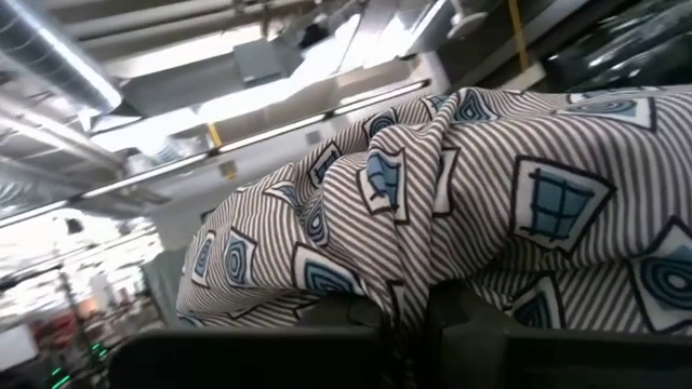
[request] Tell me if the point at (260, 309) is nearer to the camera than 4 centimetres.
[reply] nope
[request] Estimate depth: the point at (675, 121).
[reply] 7.7 centimetres
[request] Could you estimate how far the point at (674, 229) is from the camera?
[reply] 7.2 centimetres
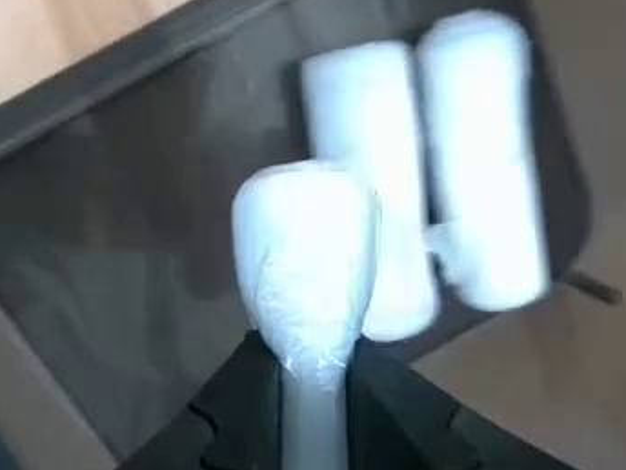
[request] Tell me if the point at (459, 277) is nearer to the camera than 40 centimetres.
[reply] yep
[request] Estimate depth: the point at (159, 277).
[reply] 16.9 centimetres
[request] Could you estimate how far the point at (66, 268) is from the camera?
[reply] 16.1 centimetres
